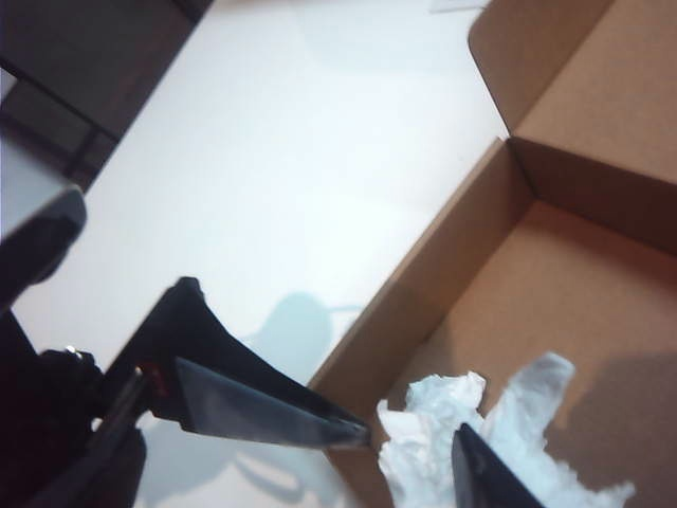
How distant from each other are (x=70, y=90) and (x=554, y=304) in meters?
2.656

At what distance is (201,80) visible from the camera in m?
0.703

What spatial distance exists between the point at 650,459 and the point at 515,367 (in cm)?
7.1

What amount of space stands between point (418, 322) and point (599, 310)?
0.095 meters

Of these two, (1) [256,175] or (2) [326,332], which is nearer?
(2) [326,332]

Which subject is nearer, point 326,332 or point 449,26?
point 326,332

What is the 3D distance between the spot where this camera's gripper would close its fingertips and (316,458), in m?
0.234

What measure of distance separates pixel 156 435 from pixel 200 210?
240 mm

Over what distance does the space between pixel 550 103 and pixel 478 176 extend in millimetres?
51

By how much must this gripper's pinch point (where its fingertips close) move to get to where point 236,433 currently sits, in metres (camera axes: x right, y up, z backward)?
(-0.030, -0.028, -0.079)

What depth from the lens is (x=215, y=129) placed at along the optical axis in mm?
606

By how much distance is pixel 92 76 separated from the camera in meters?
2.380

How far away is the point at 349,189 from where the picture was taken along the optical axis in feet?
1.330

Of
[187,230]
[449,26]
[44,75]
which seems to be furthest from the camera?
[44,75]

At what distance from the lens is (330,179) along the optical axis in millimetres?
426

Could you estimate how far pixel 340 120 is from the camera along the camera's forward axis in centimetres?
45.7

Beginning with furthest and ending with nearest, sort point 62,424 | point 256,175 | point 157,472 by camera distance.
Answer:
point 256,175
point 157,472
point 62,424

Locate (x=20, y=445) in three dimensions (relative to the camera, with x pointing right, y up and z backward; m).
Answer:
(-0.092, -0.055, -0.137)

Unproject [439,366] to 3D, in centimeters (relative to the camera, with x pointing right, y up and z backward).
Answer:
(5.6, -6.8, -28.5)

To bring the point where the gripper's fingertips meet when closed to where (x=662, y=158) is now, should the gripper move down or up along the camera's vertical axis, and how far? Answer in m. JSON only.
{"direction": "up", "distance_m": 0.077}

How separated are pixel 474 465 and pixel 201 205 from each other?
0.498 m

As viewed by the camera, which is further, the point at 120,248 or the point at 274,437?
the point at 120,248

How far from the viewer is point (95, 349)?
53.8 centimetres

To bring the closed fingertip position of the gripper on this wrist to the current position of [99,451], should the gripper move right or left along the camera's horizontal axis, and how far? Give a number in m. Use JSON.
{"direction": "left", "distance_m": 0.034}

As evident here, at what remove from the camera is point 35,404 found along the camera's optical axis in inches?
5.95

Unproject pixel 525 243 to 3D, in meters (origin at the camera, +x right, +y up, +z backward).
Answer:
(0.108, 0.005, -0.288)

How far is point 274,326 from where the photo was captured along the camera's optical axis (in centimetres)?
38.6
